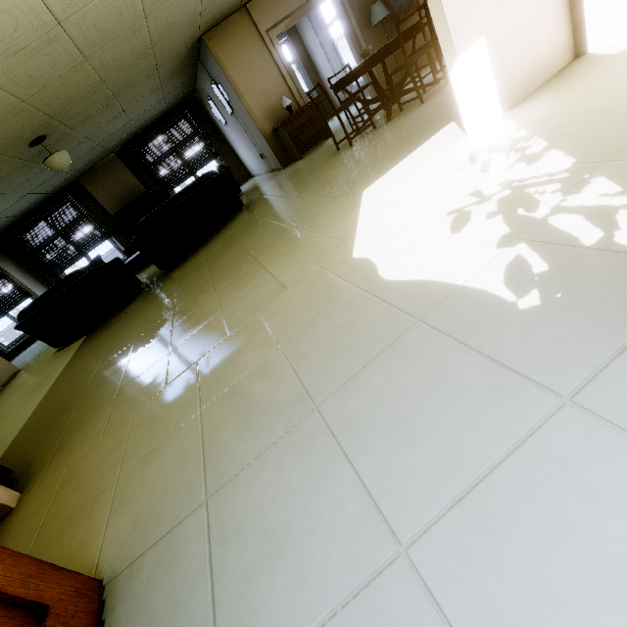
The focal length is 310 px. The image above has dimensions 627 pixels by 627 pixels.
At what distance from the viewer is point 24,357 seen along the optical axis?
8.69m

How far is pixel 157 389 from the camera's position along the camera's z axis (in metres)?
2.04

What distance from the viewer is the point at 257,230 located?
3959 mm

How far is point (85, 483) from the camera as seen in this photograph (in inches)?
65.2

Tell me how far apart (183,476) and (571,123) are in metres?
2.50

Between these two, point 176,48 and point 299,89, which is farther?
point 299,89

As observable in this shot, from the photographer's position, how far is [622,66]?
5.83 feet

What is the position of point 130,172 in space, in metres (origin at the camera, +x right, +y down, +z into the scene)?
(-5.56, -4.28, 9.55)

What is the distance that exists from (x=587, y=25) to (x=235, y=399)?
3.30m

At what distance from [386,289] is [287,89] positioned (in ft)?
24.0

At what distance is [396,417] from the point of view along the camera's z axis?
3.05 feet

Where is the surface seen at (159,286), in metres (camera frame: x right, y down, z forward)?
(-2.43, -0.42, 4.94)

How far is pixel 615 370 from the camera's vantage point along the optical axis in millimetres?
709

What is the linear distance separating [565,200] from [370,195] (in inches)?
59.4

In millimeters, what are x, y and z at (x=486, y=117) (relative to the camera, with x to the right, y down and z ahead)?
(1204, -1368, 2184)

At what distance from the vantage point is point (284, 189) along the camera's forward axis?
5145mm

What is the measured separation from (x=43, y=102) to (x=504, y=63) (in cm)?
586

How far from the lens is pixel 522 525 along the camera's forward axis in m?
0.61

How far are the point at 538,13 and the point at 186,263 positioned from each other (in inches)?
191

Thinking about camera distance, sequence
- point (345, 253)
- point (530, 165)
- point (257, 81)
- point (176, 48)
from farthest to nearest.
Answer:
point (257, 81) > point (176, 48) > point (345, 253) > point (530, 165)

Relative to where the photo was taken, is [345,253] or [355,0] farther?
[355,0]

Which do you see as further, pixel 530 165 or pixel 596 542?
pixel 530 165

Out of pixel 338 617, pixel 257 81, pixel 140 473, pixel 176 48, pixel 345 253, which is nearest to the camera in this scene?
pixel 338 617
